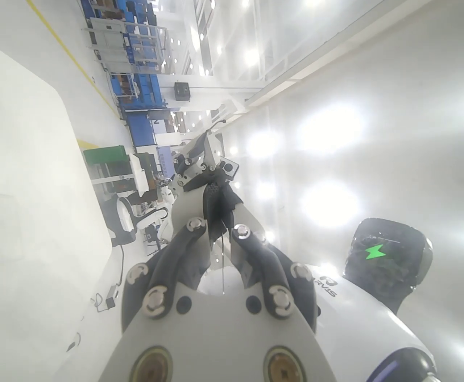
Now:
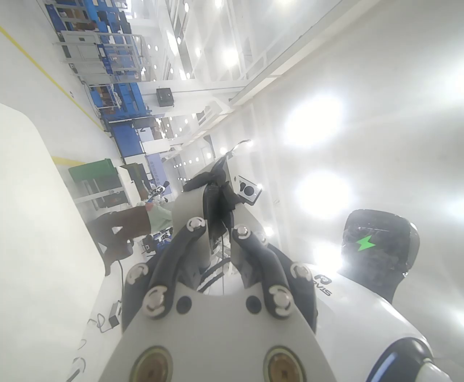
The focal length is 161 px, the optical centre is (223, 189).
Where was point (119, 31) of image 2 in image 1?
[145, 22]
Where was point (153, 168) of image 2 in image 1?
[162, 160]
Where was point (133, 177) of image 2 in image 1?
[144, 166]
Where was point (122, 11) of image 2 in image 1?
[150, 2]
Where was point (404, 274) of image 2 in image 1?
[412, 287]
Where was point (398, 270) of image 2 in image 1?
[406, 282]
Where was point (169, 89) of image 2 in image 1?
[186, 83]
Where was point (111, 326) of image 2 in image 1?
[108, 307]
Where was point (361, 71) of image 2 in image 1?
[385, 83]
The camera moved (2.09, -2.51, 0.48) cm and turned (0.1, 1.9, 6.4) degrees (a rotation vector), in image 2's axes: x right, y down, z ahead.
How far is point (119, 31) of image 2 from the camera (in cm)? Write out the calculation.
Match in image 1: (145, 22)
Lens distortion: small
Corrected for the turn = (145, 22) rotated by (-0.1, -1.9, -6.4) degrees = (120, 30)
Disparity in x = 120 - 119 = 1 px, too small to triangulate
Estimated depth ≈ 425.2 cm
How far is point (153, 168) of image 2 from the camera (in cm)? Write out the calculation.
Match in image 1: (162, 160)
Lens distortion: small
Corrected for the turn = (162, 160) rotated by (-0.1, -1.9, -6.4) degrees = (153, 167)
Disparity in y = 167 - 168 = -1 px, too small to triangulate
Estimated depth ≈ 627.9 cm
